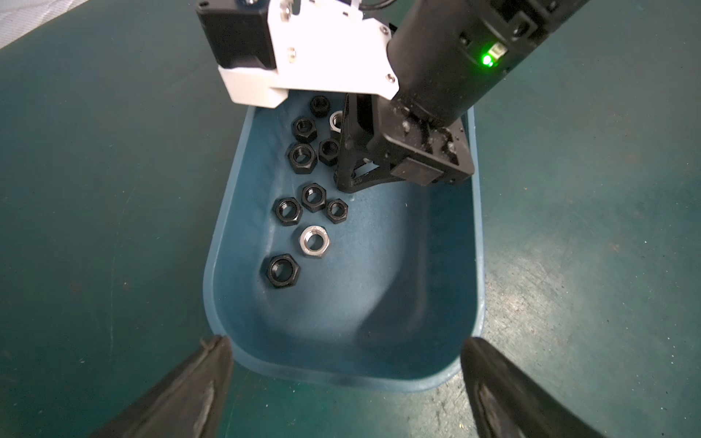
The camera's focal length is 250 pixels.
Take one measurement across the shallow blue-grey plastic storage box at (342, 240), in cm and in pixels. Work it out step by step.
Physical size: about 16.3 cm
Endpoints: (216, 226), (482, 256)
Size in the image = sqrt((482 - 216)^2 + (256 - 226)^2) = 268 px
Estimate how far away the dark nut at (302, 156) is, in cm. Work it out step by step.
Physical size: about 2.8 cm
Endpoints: (297, 144), (309, 173)
Size in the image = sqrt((309 - 297)^2 + (173 - 144)^2) = 31 px
Depth = focal length * physical size / size in the image = 250 * 2.8 / 31 = 22.6 cm
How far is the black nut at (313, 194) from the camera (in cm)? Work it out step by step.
Physical size: about 2.4 cm
Endpoints: (313, 183), (313, 212)
Size in the image = 212 - 183 = 29 px
Depth = focal length * physical size / size in the image = 250 * 2.4 / 29 = 20.7 cm
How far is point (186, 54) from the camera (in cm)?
26.0
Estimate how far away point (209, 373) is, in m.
0.081
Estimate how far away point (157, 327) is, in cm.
18.4
